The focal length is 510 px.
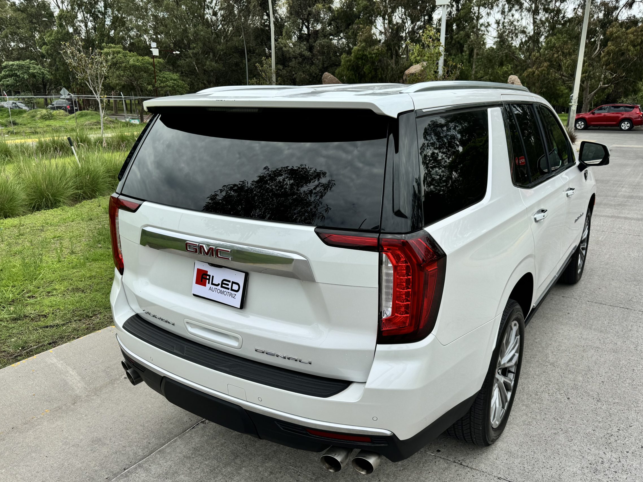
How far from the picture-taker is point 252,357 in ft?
6.97

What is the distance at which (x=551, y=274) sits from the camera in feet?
11.9

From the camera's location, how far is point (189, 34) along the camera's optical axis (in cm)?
5138

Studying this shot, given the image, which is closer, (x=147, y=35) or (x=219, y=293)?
(x=219, y=293)

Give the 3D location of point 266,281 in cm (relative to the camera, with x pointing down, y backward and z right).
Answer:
(16, -203, -22)

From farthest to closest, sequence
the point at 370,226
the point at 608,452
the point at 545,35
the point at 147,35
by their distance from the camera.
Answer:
1. the point at 147,35
2. the point at 545,35
3. the point at 608,452
4. the point at 370,226

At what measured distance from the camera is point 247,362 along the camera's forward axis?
214cm

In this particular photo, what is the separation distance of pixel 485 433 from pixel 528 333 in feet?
5.75

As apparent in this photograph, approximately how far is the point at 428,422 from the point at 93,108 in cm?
5474

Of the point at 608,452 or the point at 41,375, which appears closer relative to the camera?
the point at 608,452

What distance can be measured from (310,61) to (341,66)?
11.0 ft

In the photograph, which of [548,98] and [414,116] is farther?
[548,98]

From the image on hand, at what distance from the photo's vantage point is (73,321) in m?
4.33

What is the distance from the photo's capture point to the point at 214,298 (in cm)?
218

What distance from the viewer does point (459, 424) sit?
102 inches

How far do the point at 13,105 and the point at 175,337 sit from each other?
45.3m

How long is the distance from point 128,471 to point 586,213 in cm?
453

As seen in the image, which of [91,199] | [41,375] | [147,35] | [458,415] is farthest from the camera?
[147,35]

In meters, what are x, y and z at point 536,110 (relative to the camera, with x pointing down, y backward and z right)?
(-0.92, -3.56, 1.52)

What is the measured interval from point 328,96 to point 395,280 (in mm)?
791

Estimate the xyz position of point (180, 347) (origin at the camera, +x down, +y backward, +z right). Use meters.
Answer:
(0.49, -2.32, -0.65)

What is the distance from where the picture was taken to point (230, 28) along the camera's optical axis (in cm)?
5275

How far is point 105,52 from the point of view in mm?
41758
